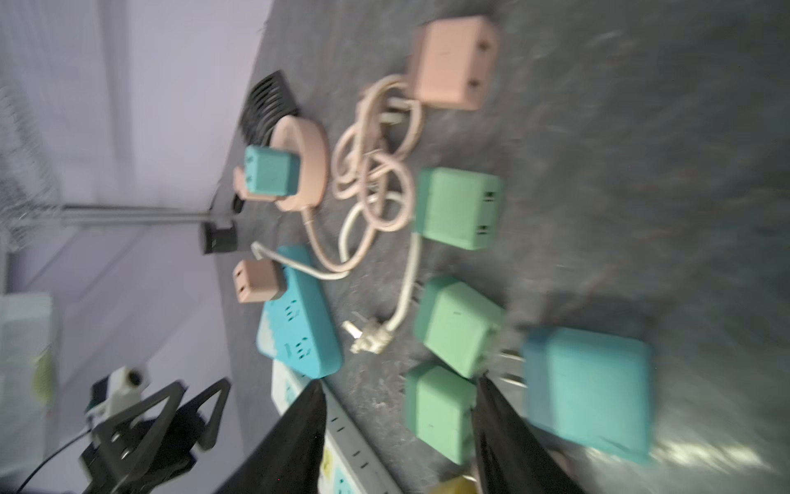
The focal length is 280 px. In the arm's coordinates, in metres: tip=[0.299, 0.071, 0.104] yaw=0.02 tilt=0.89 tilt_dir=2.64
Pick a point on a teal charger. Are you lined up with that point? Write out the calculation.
Teal charger: at (588, 373)
Spot straight below the gripper: (518, 328)
Offset right in the picture: about 0.039 m
Offset up in the picture: about -0.002 m
Picture right, in the arm's axes = (cos(yaw), sin(yaw)) = (cos(0.02), sin(0.02)) = (1.000, 0.020)
Picture up, in the arm's axes = (-sin(yaw), cos(yaw)) = (-0.020, 1.000)
Move = offset right * picture right + offset up * picture up = 0.039 * (1.000, 0.020) + (-0.002) * (-0.020, 1.000) = (0.039, -0.001) m
New position = tip + move = (0.299, 0.071) + (0.039, -0.001) = (0.338, 0.070) m
Distance to move = sqrt(0.039^2 + (-0.001)^2) = 0.039 m
Lined up (within 0.02 m)? 0.039 >= 0.02, so no
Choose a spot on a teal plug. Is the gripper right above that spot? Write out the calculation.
Teal plug: at (270, 165)
Spot straight below the gripper: (518, 328)
Offset right in the picture: about -0.221 m
Offset up in the picture: about 0.107 m
Picture right, in the arm's axes = (cos(yaw), sin(yaw)) = (cos(0.02), sin(0.02)) = (1.000, 0.020)
Picture up, in the arm's axes = (-sin(yaw), cos(yaw)) = (-0.020, 1.000)
Move = offset right * picture right + offset up * picture up = -0.221 * (1.000, 0.020) + 0.107 * (-0.020, 1.000) = (-0.223, 0.103) m
New position = tip + move = (0.299, 0.071) + (-0.223, 0.103) = (0.076, 0.174) m
Distance to move = sqrt((-0.223)^2 + 0.103^2) = 0.246 m
Lined up (within 0.02 m)? 0.246 >= 0.02, so no
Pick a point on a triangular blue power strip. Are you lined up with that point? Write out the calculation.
Triangular blue power strip: at (297, 336)
Spot straight below the gripper: (518, 328)
Offset right in the picture: about -0.225 m
Offset up in the picture: about -0.063 m
Picture right, in the arm's axes = (cos(yaw), sin(yaw)) = (cos(0.02), sin(0.02)) = (1.000, 0.020)
Picture up, in the arm's axes = (-sin(yaw), cos(yaw)) = (-0.020, 1.000)
Move = offset right * picture right + offset up * picture up = -0.225 * (1.000, 0.020) + (-0.063) * (-0.020, 1.000) = (-0.224, -0.068) m
New position = tip + move = (0.299, 0.071) + (-0.224, -0.068) = (0.075, 0.003) m
Distance to move = sqrt((-0.224)^2 + (-0.068)^2) = 0.234 m
Lined up (within 0.02 m)? 0.234 >= 0.02, so no
